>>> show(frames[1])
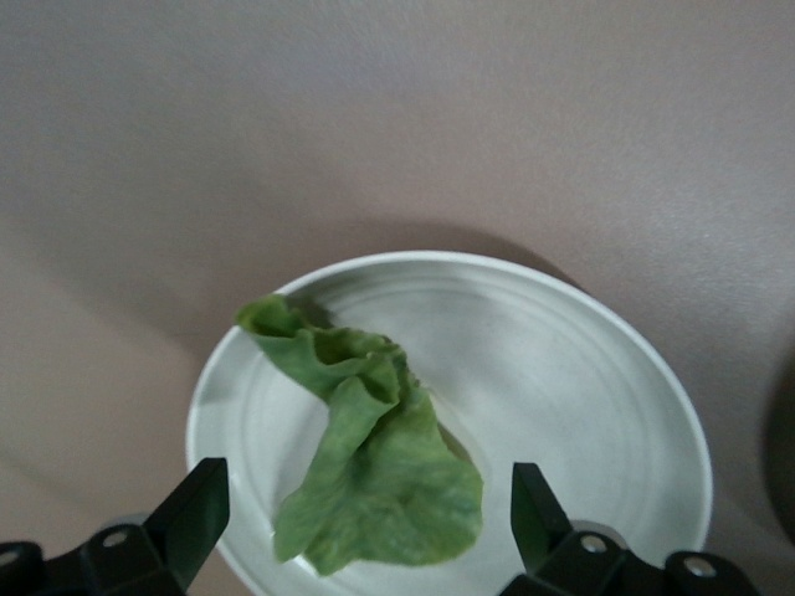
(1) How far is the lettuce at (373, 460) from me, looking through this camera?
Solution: 173 mm from the camera.
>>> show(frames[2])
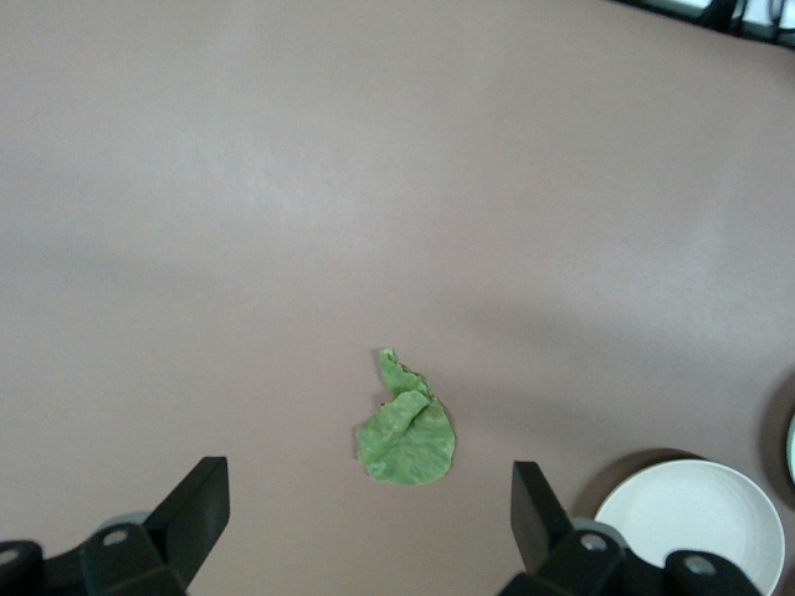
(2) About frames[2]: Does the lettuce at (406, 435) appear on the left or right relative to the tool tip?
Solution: That's right.
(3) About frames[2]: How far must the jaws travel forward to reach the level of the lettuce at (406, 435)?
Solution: Estimated 338 mm.
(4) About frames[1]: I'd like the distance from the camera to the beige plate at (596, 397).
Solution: It's roughly 181 mm from the lens.
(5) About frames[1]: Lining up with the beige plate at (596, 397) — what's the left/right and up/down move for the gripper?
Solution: Needs 84 mm right and 25 mm up to point at the beige plate at (596, 397).
